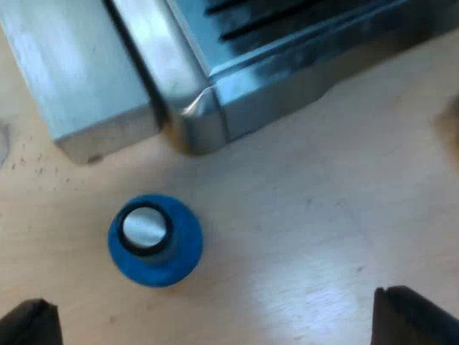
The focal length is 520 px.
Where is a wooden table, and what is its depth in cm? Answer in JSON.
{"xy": [308, 213], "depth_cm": 29.4}
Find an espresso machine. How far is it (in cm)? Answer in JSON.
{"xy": [265, 60], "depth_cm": 25.3}
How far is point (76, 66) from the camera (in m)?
0.256
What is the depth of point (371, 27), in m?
0.259
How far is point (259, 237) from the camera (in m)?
0.291
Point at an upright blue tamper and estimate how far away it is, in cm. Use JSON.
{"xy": [155, 240], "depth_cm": 22.1}
